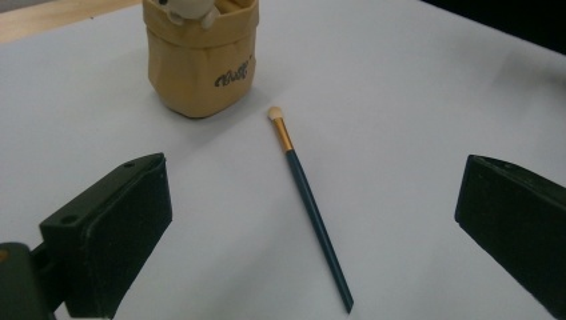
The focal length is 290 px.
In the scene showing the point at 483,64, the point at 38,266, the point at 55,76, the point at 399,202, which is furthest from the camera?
the point at 483,64

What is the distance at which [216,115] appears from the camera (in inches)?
9.16

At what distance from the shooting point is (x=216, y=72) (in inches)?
7.88

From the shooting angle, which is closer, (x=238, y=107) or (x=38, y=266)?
(x=38, y=266)

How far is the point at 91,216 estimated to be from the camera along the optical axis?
5.8 centimetres

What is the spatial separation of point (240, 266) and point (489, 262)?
0.157m

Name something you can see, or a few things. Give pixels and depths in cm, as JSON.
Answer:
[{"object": "makeup brush", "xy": [307, 204], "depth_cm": 18.6}, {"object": "tan pouch-shaped holder", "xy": [199, 56], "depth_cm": 18.7}]

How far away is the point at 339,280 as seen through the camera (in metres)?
0.158

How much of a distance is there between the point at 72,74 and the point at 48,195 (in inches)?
4.77

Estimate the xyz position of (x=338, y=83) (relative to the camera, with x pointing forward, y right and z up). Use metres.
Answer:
(0.283, 0.054, 0.075)

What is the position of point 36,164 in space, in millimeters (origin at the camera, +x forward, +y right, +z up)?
(182, -156, -3)

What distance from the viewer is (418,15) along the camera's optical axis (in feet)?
1.342

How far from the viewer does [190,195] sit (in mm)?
184

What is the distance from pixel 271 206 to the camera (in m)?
0.187

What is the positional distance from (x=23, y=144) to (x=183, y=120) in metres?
0.103

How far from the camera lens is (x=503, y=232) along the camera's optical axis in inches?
3.10

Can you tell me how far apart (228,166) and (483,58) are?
35.1 cm

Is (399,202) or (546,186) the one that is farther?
(399,202)
